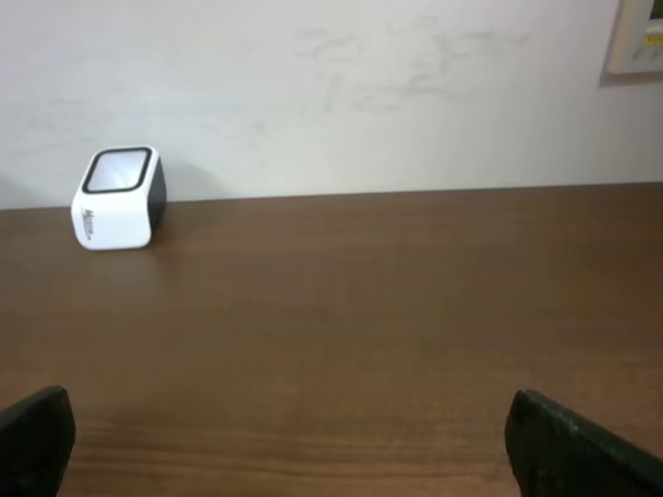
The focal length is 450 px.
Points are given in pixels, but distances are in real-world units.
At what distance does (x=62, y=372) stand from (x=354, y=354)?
0.762 ft

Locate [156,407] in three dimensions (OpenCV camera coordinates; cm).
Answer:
(-12.4, 11.3, 30.7)

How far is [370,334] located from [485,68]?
0.368m

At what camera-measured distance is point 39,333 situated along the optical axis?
0.378 m

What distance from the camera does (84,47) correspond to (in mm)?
525

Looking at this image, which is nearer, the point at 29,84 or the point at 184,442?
the point at 184,442

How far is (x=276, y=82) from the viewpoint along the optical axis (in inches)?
21.73

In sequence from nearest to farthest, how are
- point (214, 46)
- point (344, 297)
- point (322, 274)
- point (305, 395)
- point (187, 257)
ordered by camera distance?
point (305, 395)
point (344, 297)
point (322, 274)
point (187, 257)
point (214, 46)

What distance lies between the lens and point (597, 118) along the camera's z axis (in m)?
0.582

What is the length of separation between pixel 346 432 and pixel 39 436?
9.29 inches

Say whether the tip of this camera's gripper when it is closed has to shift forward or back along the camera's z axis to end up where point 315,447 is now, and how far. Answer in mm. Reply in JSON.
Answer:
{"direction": "forward", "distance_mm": 186}

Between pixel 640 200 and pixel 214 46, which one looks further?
pixel 640 200

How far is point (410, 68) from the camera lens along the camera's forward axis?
548mm

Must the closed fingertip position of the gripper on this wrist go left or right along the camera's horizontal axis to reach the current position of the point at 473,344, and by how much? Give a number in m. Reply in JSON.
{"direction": "right", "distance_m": 0.119}

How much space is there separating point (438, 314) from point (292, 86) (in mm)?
335

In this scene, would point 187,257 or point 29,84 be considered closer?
point 187,257

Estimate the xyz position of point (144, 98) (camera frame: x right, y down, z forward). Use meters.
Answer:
(-0.243, -0.195, 0.559)

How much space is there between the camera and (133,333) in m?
0.378

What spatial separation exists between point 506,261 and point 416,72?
0.826ft

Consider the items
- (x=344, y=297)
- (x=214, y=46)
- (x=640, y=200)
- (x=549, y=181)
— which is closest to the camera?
(x=344, y=297)

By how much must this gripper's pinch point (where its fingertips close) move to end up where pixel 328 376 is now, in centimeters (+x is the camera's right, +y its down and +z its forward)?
(0.6, 6.0, 23.8)

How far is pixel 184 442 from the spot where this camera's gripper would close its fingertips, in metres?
0.226

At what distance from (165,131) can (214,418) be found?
41.9 cm

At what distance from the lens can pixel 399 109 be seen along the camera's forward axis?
57.3cm

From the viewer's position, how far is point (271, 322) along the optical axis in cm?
38.8

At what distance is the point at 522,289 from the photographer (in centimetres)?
42.2

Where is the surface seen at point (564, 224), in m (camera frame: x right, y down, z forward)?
(0.261, -0.027, 0.531)
